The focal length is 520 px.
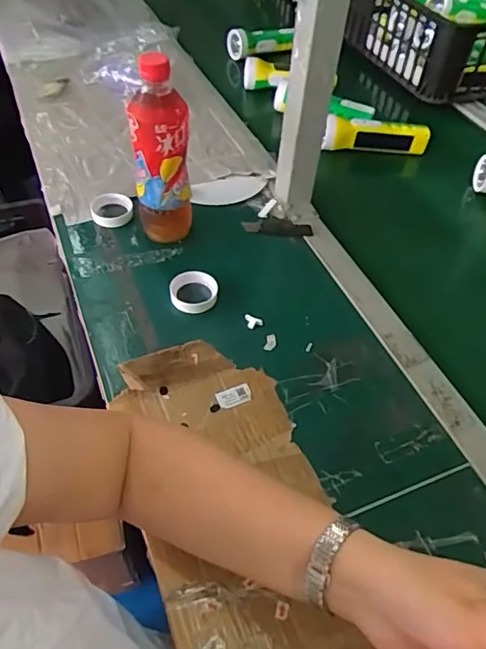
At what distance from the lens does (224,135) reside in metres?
0.870

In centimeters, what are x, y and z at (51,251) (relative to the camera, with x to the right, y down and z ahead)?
(-31.9, -12.2, 86.3)

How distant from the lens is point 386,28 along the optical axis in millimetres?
1023

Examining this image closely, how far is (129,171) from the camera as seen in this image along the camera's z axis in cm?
77.5

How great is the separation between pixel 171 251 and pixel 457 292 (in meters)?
0.576

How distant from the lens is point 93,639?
12.19 inches

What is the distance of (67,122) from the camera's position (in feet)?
2.847

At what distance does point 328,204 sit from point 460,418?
0.483 meters

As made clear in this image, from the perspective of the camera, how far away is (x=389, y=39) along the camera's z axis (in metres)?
1.020

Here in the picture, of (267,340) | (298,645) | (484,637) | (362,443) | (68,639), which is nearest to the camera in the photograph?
(484,637)

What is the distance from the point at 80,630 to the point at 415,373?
1.305 ft

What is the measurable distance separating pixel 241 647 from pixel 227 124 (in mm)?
751

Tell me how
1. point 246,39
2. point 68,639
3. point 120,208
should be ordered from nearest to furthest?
point 68,639 < point 120,208 < point 246,39

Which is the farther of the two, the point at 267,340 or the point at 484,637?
the point at 267,340

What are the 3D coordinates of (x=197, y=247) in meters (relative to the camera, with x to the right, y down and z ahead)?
(-0.059, -0.100, 0.675)

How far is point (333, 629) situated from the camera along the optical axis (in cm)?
39.1

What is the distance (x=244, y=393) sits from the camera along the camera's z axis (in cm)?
52.4

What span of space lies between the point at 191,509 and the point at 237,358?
0.229 m

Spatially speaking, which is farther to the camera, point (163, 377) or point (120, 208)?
point (120, 208)

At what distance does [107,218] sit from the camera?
68.3 cm

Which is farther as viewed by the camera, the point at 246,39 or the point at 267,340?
the point at 246,39

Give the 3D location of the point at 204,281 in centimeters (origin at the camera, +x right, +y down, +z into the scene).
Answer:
(-4.5, -5.1, 61.1)

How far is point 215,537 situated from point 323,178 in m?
0.669
